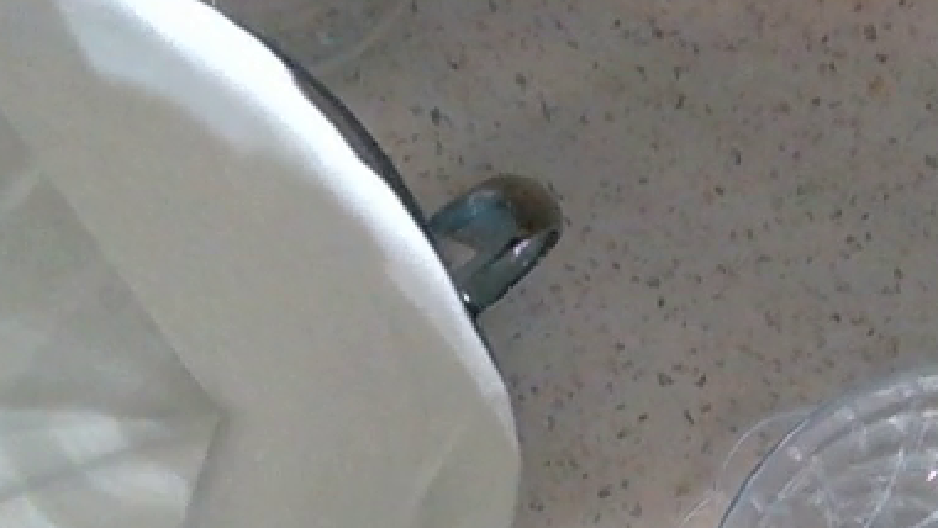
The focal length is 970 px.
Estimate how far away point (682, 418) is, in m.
0.26
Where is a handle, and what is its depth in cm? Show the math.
Position in the image: (507, 220)
Edges: (469, 192), (524, 274)
Size in pixels = √((524 - 469)² + (274 - 192)²) = 99 px
True size ≈ 2.0 cm
Distance = focal length × true size / size in pixels = 970 × 2.0 / 99 = 19.6 cm
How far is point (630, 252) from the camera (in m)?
0.27
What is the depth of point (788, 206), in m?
0.27
